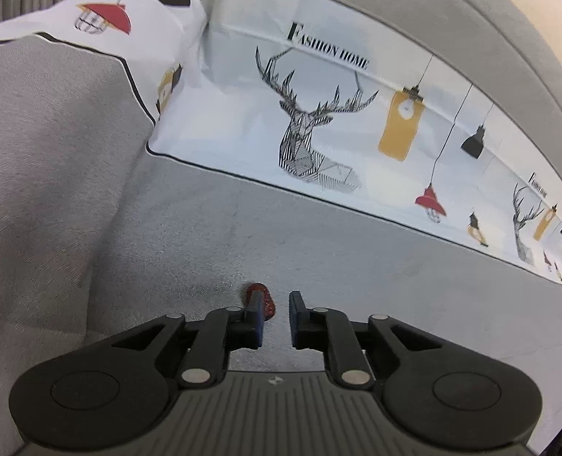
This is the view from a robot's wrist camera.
Prompt: Check whether the point at (365, 205) lies at a greater depth than the point at (49, 248). Write 1 for yes and 0 for no.
Response: 1

Prompt: Let me know the depth of the point at (424, 188). Measure in millimeters.
Response: 432 mm

Prompt: What's the distance to the point at (146, 23) from the camera position in millimeters?
Response: 201 mm

Prompt: How far back from the lens is the point at (462, 313) in millimeters?
Response: 319 mm

Prompt: farther from camera: the point at (139, 421) or the point at (410, 223)?
Response: The point at (410, 223)

Prompt: Compute the norm of the vector from the point at (462, 313) to the point at (146, 23). Measure in millimeters.
Response: 544 mm

Prompt: From the point at (139, 421), how far is the point at (49, 248) in millimeters?
Response: 153 mm

